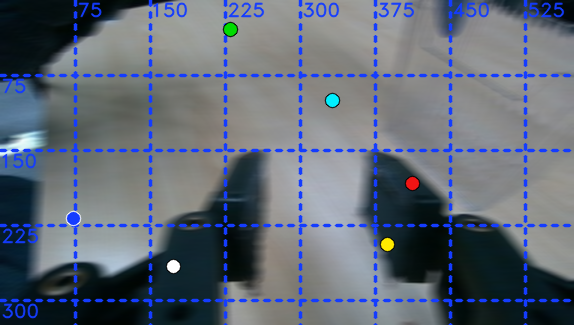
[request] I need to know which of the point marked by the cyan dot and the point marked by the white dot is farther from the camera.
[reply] It would be the point marked by the cyan dot.
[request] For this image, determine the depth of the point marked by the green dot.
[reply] Around 39.1 cm.
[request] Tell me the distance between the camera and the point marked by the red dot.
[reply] I'd estimate 8.1 cm.
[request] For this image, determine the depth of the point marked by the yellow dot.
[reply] 8.7 cm.
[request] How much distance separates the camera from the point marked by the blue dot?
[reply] Close to 19.9 cm.
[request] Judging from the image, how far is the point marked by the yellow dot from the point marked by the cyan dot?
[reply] 21.6 cm
